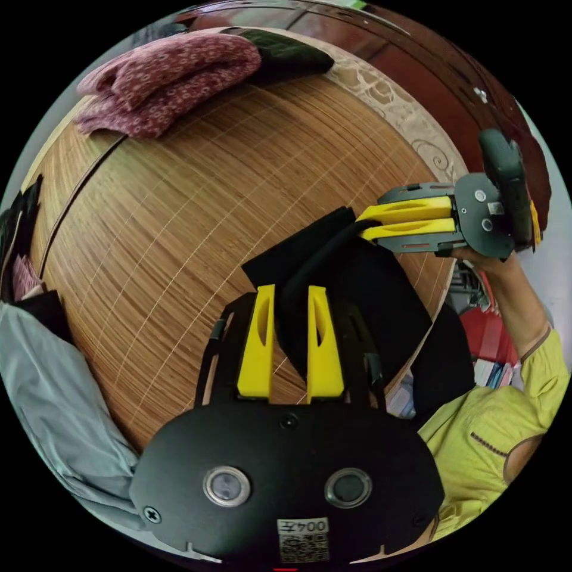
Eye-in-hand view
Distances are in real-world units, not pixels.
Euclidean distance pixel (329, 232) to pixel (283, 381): 21.7 cm.
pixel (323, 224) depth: 21.9 cm.
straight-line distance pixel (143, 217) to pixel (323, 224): 25.7 cm.
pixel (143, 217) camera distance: 17.0 cm.
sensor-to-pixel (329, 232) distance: 21.9 cm.
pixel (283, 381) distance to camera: 22.0 cm.
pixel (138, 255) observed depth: 17.4 cm.
